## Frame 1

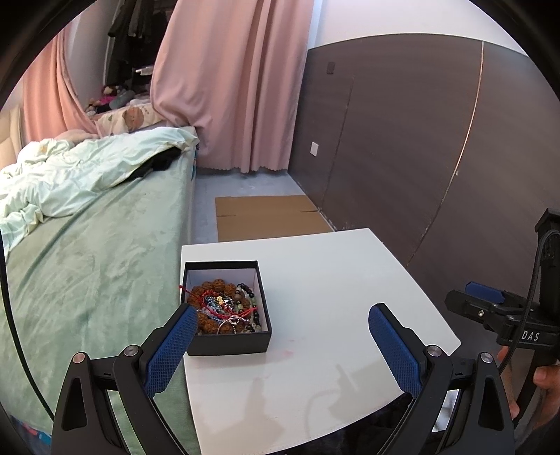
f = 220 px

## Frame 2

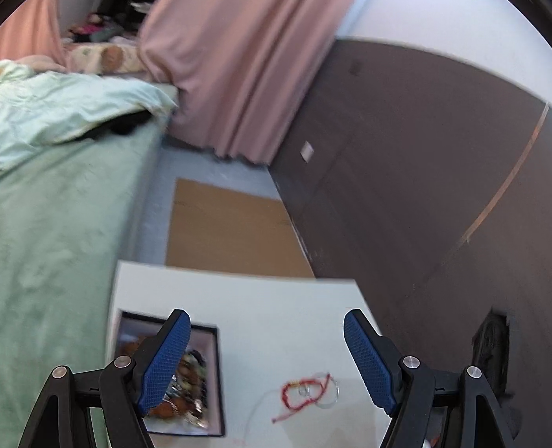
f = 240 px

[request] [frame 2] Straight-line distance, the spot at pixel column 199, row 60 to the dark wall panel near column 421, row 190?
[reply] Somewhere around 136.5cm.
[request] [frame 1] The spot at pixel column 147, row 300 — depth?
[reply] 28.2cm, roughly.
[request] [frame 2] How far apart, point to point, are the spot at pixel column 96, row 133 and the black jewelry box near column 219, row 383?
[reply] They're about 63.9cm apart.
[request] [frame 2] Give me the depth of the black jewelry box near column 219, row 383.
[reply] It's about 18.3cm away.
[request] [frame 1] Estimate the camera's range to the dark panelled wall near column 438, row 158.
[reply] About 57.8cm from the camera.
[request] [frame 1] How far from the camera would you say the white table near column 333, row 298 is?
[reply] Maybe 34.4cm.
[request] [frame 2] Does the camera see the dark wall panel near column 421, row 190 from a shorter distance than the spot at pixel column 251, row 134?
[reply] Yep.
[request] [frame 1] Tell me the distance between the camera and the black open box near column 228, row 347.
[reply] Estimated at 22.6cm.
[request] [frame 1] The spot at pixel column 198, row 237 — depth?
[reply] I'd estimate 108.3cm.
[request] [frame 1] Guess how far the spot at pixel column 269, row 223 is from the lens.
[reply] 126.8cm or so.
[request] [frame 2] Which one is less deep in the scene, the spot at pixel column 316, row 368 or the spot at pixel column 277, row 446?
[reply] Looks like the spot at pixel column 277, row 446.
